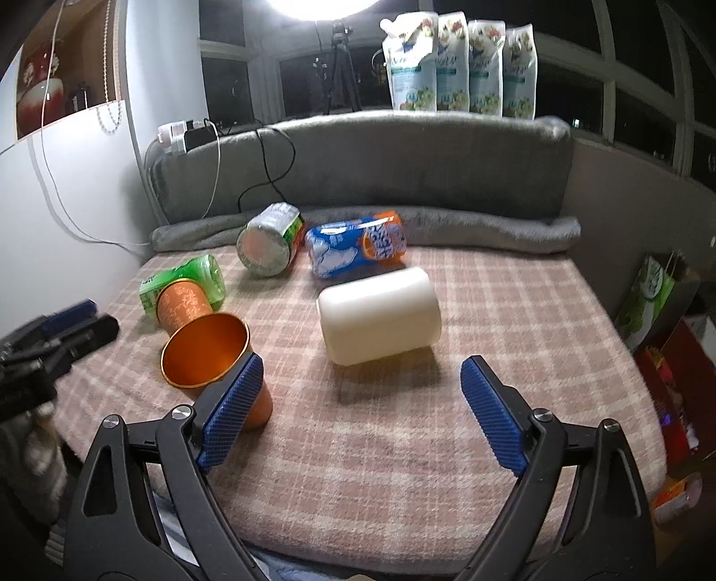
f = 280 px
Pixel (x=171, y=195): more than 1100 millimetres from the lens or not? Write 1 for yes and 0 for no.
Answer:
0
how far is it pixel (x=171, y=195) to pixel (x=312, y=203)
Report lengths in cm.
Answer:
34.7
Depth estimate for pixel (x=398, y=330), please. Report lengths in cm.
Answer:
21.6
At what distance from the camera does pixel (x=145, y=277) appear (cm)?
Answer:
42.8
